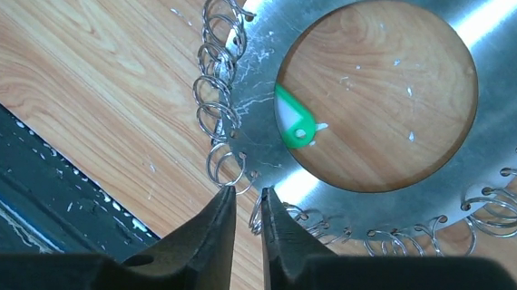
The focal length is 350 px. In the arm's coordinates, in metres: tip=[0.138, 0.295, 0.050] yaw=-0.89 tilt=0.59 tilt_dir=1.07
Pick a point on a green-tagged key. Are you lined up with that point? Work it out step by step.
Green-tagged key: at (297, 120)
Spot straight below the gripper: (267, 166)
Offset right in the image ≈ 0.015 m
Offset up in the image ≈ 0.025 m
Image right, in the arm's axes = (cos(yaw), sin(yaw)) = (cos(-0.89), sin(-0.89)) = (0.629, -0.777)
Image up, in the arm's axes = (-sin(yaw), cos(yaw)) = (0.777, 0.629)
Move = offset right * image right + offset up * image up = 0.015 * (0.629, -0.777) + 0.025 * (0.777, 0.629) = (0.029, 0.004) m
Target = tip + move = (0.138, 0.295) + (0.029, 0.004) = (0.167, 0.299) m
Length of the move = sqrt(0.029^2 + 0.004^2) = 0.029 m
Lined up (within 0.02 m)? 0.029 >= 0.02, so no
